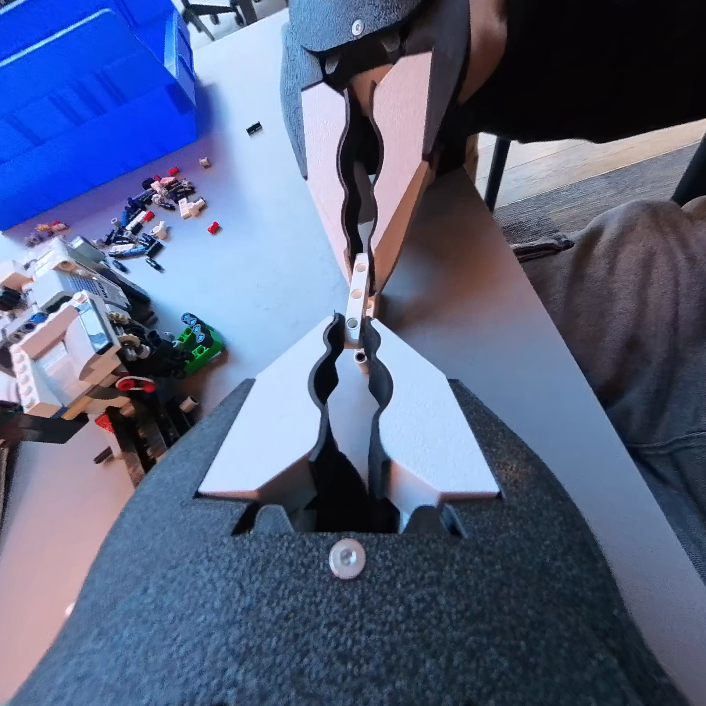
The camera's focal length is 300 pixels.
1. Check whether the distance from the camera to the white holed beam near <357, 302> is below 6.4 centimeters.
No
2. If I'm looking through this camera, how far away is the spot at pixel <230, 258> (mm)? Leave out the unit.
236
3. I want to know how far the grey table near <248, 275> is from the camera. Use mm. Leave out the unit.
224
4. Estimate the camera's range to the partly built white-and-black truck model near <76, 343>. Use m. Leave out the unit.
0.15
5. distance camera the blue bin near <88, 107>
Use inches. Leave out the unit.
11
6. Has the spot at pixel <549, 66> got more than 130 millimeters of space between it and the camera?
Yes
